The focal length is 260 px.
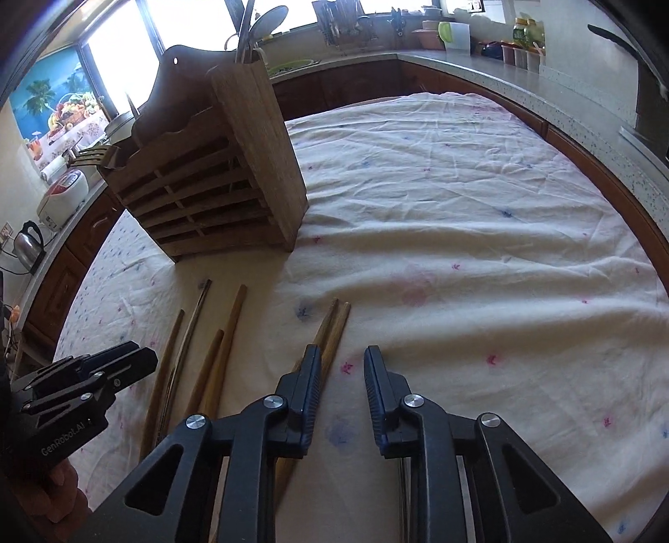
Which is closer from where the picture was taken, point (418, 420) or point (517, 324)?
point (418, 420)

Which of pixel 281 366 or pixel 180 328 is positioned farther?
pixel 180 328

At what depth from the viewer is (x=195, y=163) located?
5.12 inches

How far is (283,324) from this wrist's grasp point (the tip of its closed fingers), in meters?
0.04

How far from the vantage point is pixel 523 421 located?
8.9cm

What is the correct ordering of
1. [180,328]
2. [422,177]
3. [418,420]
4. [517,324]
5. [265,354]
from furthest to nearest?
[422,177]
[180,328]
[265,354]
[517,324]
[418,420]

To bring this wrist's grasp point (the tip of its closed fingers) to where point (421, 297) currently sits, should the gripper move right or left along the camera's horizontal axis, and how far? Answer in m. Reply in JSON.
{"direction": "right", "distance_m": 0.046}

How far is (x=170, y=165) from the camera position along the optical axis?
13.0cm

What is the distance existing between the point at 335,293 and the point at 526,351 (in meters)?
0.12

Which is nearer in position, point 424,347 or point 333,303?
point 424,347

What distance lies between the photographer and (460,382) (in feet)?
0.36

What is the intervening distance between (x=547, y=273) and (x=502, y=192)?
0.292 feet

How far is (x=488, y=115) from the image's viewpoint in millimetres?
284

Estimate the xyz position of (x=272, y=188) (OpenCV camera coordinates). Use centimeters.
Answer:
(-4.5, -6.6, 15.9)

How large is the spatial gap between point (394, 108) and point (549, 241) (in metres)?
0.32

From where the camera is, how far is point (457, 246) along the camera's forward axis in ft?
0.51

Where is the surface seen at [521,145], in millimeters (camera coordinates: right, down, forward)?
(221, -172, 220)

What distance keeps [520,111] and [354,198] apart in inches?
14.05

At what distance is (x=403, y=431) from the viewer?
72mm

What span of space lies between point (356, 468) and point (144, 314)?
0.22m

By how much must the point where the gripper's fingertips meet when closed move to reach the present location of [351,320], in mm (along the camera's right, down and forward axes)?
(5, -17, 16)

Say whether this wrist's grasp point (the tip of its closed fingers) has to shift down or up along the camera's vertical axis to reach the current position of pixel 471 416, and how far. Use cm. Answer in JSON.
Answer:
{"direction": "down", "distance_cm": 2.5}

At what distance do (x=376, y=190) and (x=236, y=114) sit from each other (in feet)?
0.44

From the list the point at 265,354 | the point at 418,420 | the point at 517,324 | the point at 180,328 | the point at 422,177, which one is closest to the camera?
the point at 418,420

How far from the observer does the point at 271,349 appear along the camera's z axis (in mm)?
145

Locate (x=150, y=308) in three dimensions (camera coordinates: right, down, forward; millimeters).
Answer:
(-179, 21, 194)

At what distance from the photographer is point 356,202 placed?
20.6cm
